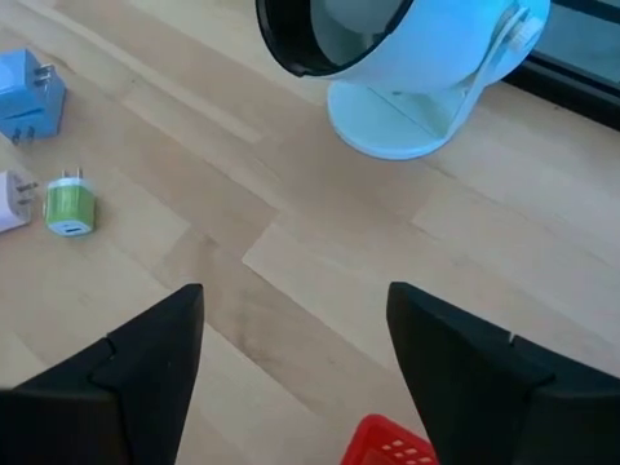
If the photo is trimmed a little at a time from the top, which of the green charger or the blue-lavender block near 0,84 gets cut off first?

the blue-lavender block

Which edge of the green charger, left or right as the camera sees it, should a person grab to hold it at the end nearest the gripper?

right

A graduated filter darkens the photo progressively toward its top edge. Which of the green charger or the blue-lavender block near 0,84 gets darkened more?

the blue-lavender block

